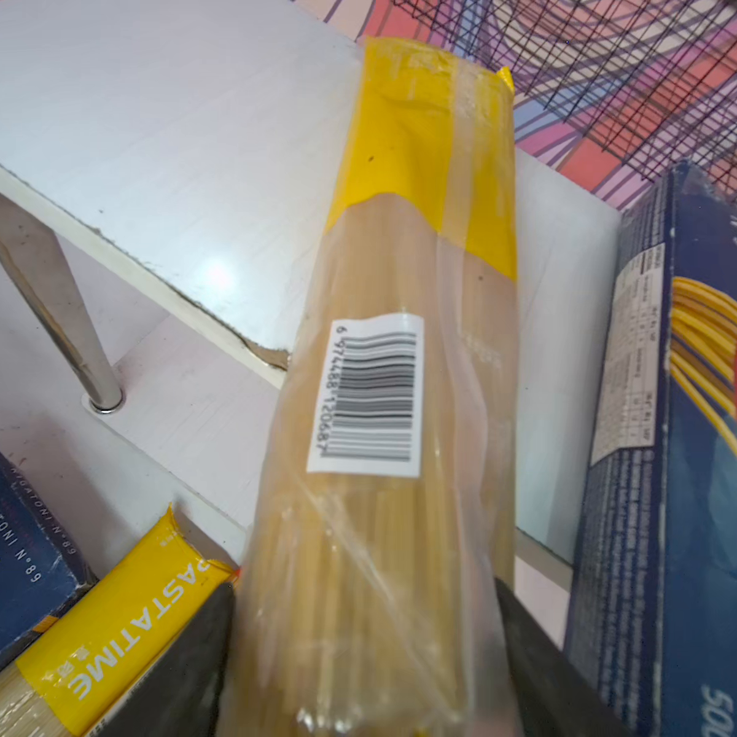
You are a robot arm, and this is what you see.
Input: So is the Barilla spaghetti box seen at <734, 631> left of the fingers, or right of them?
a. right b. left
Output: a. right
